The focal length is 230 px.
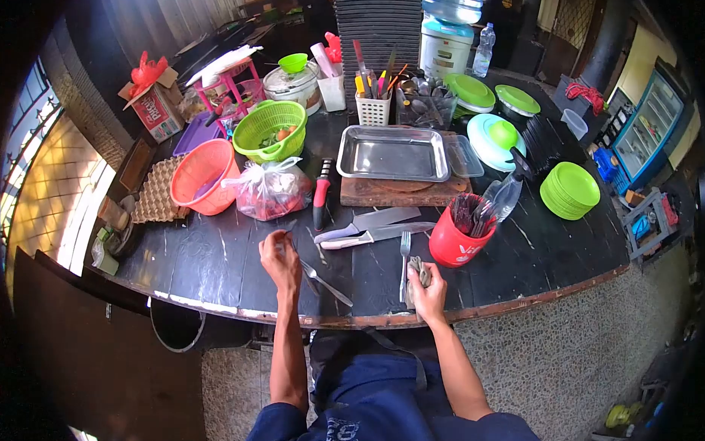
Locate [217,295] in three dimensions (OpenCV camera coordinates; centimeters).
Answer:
(-37.5, 20.9, 54.3)

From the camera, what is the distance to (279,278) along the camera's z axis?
43.3 centimetres

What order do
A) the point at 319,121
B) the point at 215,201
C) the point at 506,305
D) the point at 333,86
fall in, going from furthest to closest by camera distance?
the point at 319,121, the point at 333,86, the point at 215,201, the point at 506,305

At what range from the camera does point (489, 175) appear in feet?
2.11

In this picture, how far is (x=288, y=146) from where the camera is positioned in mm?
630

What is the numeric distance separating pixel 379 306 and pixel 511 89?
3.321 ft

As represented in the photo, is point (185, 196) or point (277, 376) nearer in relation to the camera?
point (277, 376)

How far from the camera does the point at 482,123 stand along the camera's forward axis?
0.65 m

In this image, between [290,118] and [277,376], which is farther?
[290,118]

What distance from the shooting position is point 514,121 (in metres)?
0.71

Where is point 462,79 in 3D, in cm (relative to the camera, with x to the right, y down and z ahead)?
(43.0, -55.2, 71.5)

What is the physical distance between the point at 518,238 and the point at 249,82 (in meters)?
1.10

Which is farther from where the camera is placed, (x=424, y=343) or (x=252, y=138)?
(x=252, y=138)

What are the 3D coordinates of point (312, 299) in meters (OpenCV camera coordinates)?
(-0.095, 0.189, 0.529)

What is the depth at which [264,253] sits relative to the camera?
0.45 m

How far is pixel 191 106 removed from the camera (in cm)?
91.2

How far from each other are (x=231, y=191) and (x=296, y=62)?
0.52 m

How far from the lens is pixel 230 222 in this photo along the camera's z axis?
0.65m

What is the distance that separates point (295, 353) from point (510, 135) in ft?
2.77

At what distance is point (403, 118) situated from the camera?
0.71 m

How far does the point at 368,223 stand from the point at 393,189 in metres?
0.11

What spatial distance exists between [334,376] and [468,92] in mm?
1002

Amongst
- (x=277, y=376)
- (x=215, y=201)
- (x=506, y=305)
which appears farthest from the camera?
(x=215, y=201)
